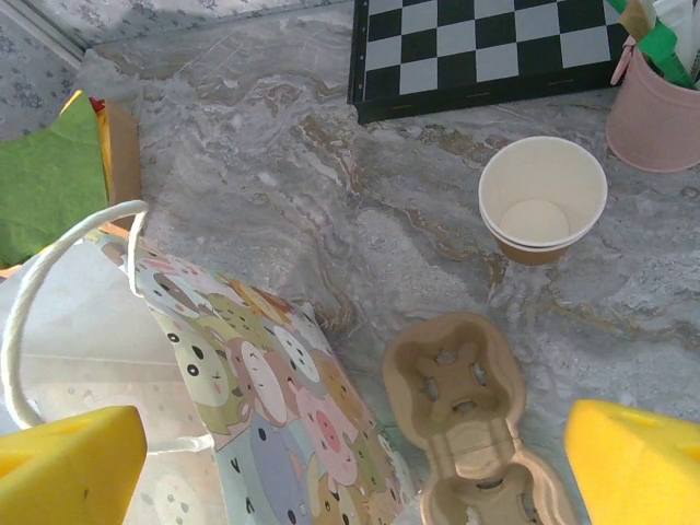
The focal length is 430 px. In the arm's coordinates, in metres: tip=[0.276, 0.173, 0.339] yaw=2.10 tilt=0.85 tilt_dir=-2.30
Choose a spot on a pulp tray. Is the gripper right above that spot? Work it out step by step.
Pulp tray: pixel (465, 416)
Spot straight below the gripper: (473, 420)
Gap right in the picture ~ -0.008 m
Gap up in the picture ~ 0.004 m
Picture right, in the arm's axes = (cos(yaw), sin(yaw)) = (cos(2.10), sin(2.10)) = (-0.505, 0.863)
Picture up, in the arm's axes = (-sin(yaw), cos(yaw)) = (-0.863, -0.505)
Move = gap right * picture right + gap up * picture up = -0.008 * (-0.505, 0.863) + 0.004 * (-0.863, -0.505) = (0.001, -0.009) m
Goal = tip + move = (0.276, 0.173) + (0.001, -0.009) = (0.277, 0.164) m
Distance to move = sqrt(0.001**2 + (-0.009)**2) = 0.009 m
Lined up (within 0.02 m)? 0.009 < 0.02, so yes
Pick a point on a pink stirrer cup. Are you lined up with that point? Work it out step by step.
Pink stirrer cup: pixel (656, 109)
Spot straight below the gripper: (473, 420)
Gap right in the picture ~ 0.166 m
Gap up in the picture ~ 0.219 m
Picture right, in the arm's axes = (cos(yaw), sin(yaw)) = (cos(2.10), sin(2.10)) = (-0.505, 0.863)
Picture up, in the arm's axes = (-sin(yaw), cos(yaw)) = (-0.863, -0.505)
Move = gap right * picture right + gap up * picture up = 0.166 * (-0.505, 0.863) + 0.219 * (-0.863, -0.505) = (-0.273, 0.033) m
Goal = tip + move = (0.276, 0.173) + (-0.273, 0.033) = (0.003, 0.206) m
Distance to move = sqrt((-0.273)**2 + 0.033**2) = 0.275 m
Lined up (within 0.02 m)? 0.275 >= 0.02, so no
